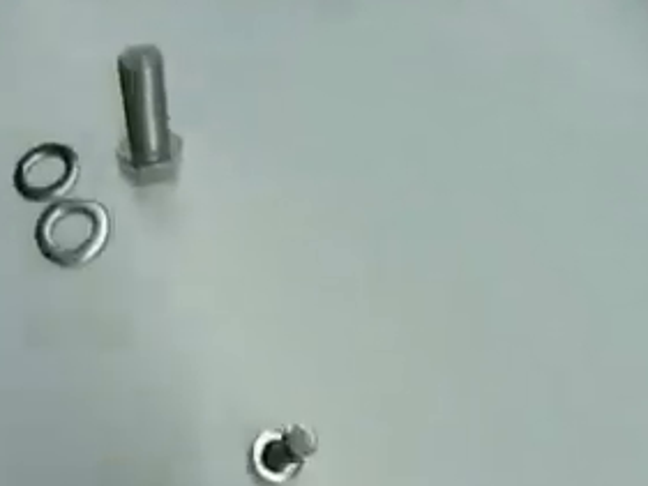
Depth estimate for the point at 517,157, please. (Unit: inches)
12.3 in
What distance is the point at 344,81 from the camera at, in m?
0.304 m
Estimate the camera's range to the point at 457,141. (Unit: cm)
30.3 cm
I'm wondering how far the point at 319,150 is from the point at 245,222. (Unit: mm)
64 mm
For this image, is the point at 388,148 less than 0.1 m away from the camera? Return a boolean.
false
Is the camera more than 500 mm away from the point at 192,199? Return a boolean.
false
